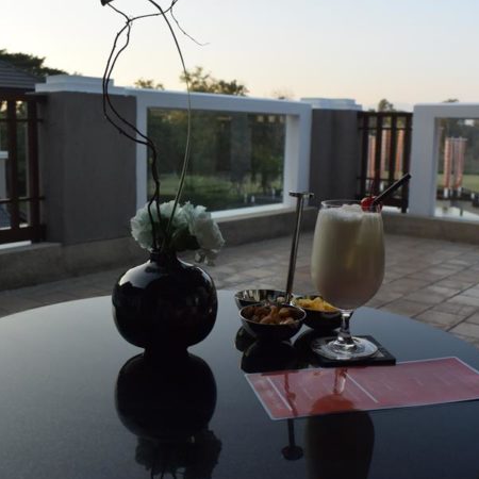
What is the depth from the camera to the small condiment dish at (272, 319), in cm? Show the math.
Edge pixels: (239, 316), (305, 316)
Real size across the view ≈ 8.6 cm
Size in pixels = 305 − 239 = 66 px
Focal length ≈ 610 px
Distance from the camera = focal length × real size ÷ size in pixels = 610 × 8.6 ÷ 66 = 79.5 cm
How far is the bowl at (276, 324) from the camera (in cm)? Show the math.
Edge pixels: (239, 317), (305, 317)
Real size across the view ≈ 8.5 cm
Size in pixels = 305 − 239 = 66 px
Distance from the camera = focal length × real size ÷ size in pixels = 610 × 8.5 ÷ 66 = 78.6 cm
